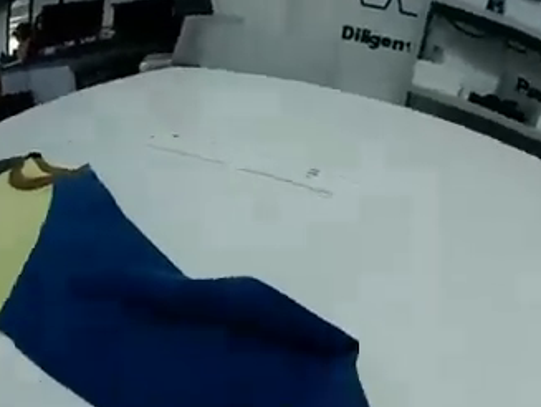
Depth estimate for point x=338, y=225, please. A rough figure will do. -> The camera is 30 cm from point x=338, y=225.
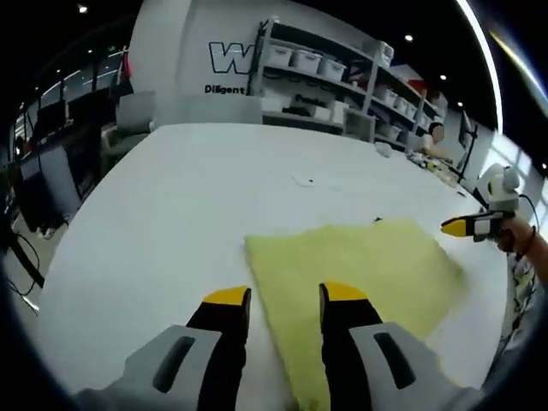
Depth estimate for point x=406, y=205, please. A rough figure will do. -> The camera is 39 cm from point x=406, y=205.
